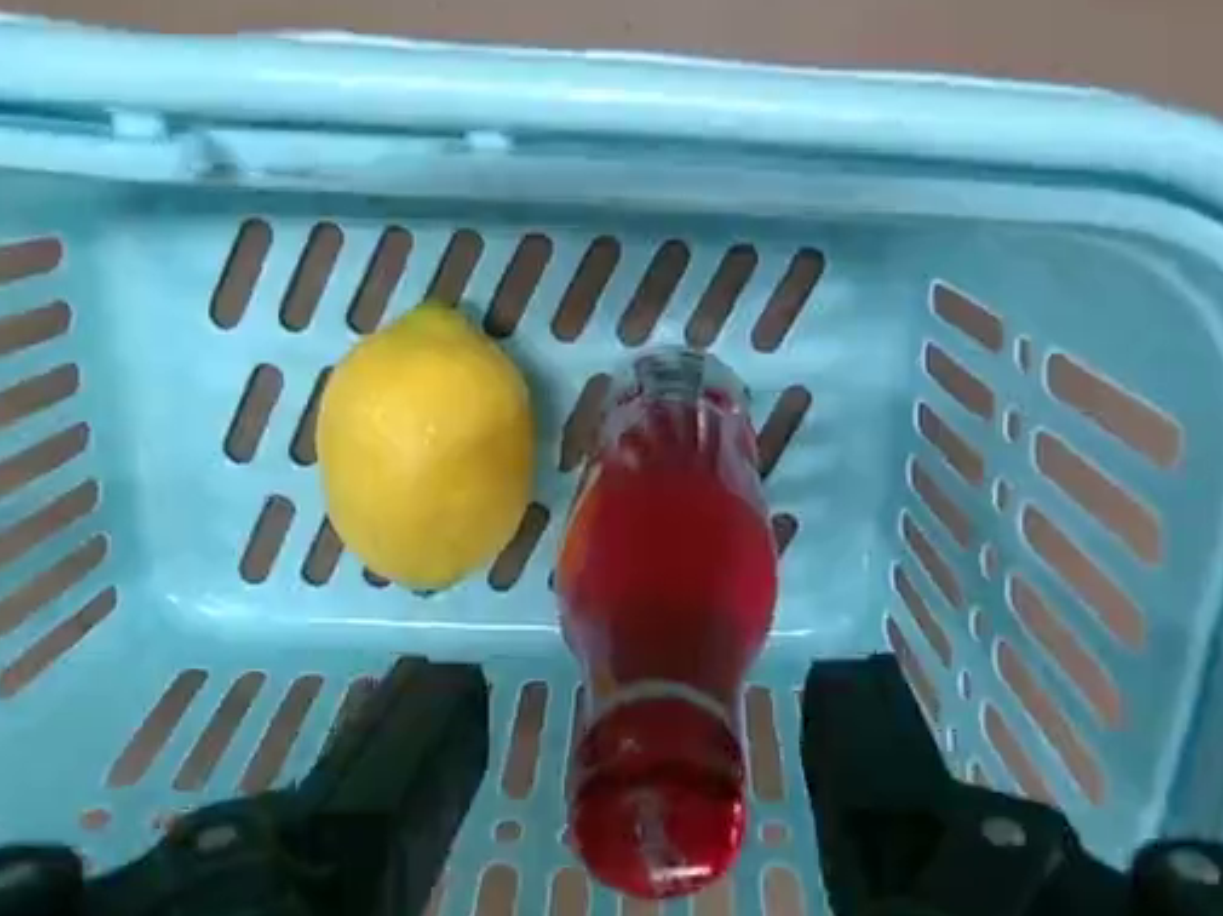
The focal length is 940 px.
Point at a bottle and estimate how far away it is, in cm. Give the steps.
Position in the image: (667, 563)
Edge pixels: (563, 623), (768, 623)
Size in the image = 768 - 563 = 205 px
True size: about 4.3 cm
Depth = focal length * true size / size in the image = 940 * 4.3 / 205 = 19.7 cm
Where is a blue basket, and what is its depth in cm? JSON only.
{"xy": [1081, 364], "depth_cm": 20.0}
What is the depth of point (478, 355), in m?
0.269
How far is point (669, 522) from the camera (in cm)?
20.2
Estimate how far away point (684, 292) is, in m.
0.304
